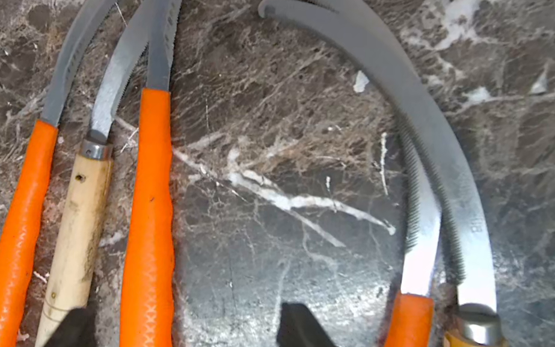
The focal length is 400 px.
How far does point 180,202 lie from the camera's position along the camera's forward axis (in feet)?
0.733

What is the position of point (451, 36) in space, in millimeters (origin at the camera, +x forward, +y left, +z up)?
(195, -76, 58)

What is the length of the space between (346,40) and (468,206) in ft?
0.275

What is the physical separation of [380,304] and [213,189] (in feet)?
0.312

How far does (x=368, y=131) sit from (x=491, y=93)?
52 mm

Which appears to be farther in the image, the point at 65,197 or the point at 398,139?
the point at 65,197

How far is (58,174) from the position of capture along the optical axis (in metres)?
0.227

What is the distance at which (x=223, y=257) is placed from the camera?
227 millimetres

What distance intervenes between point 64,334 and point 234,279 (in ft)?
0.495

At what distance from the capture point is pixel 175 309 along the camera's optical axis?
23.6cm

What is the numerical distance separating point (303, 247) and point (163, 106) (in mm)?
98

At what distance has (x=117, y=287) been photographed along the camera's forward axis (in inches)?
9.37

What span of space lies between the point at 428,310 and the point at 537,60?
112mm

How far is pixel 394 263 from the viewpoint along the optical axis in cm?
22.0

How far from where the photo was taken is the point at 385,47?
19.5 cm

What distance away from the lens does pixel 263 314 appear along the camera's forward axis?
0.231m

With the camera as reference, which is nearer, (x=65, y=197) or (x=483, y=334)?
(x=483, y=334)

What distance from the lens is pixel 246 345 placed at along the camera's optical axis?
0.771 feet

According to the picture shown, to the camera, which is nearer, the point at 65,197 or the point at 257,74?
the point at 257,74

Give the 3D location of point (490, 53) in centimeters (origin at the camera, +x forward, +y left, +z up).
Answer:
(19.6, -9.0, 5.1)

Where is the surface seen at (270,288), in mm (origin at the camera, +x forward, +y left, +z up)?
(227, 6, -54)
